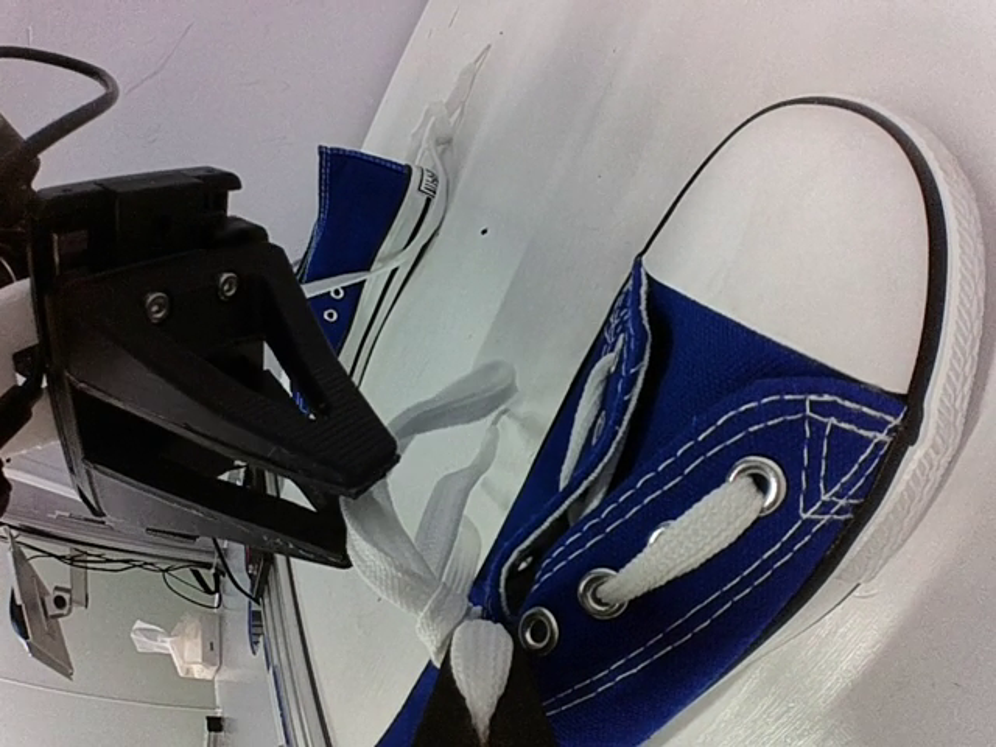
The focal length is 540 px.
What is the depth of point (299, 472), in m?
0.098
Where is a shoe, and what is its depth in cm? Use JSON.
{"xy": [382, 209], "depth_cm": 30.7}
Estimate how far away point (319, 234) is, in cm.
31.3
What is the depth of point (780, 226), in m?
0.079
